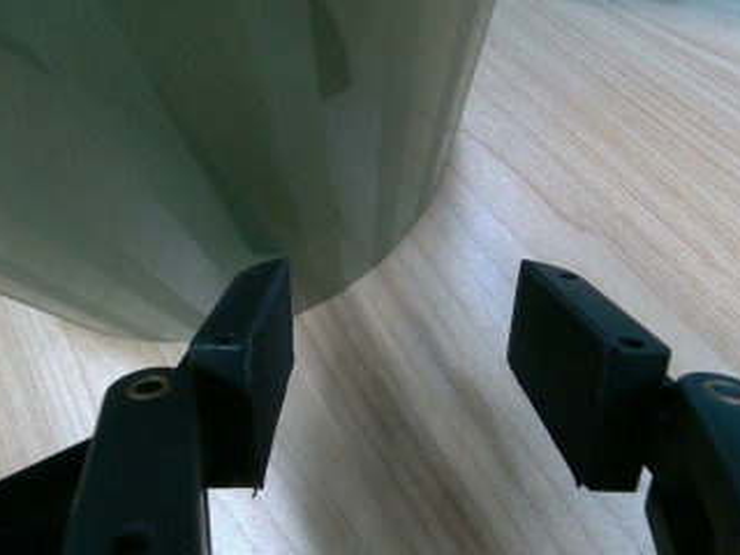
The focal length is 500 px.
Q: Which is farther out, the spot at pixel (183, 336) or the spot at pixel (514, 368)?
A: the spot at pixel (183, 336)
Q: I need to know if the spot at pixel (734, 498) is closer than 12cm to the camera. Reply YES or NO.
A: YES
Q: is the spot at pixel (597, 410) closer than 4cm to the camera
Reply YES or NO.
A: NO
